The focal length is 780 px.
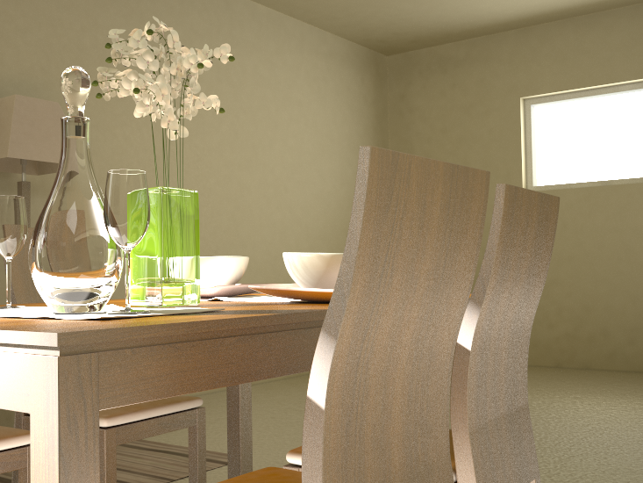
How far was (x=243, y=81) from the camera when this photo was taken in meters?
6.00

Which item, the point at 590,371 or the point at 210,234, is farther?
the point at 590,371

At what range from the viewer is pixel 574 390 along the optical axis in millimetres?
5442

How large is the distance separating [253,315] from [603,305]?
5.80m

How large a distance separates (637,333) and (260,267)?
3087 mm

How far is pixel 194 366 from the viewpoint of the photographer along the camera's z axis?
3.65ft

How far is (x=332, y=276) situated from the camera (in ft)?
5.40

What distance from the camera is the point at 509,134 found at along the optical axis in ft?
22.9

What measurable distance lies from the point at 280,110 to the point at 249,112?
0.39 meters

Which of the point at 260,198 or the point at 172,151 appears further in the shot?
the point at 260,198

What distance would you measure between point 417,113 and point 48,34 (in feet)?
12.7

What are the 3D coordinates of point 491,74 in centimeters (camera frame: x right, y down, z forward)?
(155, -152, 710)

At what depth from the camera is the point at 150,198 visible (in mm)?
1633

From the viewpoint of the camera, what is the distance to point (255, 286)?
5.57 feet

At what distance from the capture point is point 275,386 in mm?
5868

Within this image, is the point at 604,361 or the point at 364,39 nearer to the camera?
the point at 604,361

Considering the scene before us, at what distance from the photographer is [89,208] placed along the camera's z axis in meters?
1.30

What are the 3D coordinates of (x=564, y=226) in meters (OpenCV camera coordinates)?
(2.08, -0.13, 6.67)

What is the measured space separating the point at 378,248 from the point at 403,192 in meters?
0.09

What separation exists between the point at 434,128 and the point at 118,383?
6.69 m

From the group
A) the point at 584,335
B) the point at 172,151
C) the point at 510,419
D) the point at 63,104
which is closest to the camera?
the point at 510,419

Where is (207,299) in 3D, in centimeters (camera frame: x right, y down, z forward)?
(-29, 15, 200)

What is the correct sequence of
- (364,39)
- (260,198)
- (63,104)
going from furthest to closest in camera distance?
1. (364,39)
2. (260,198)
3. (63,104)
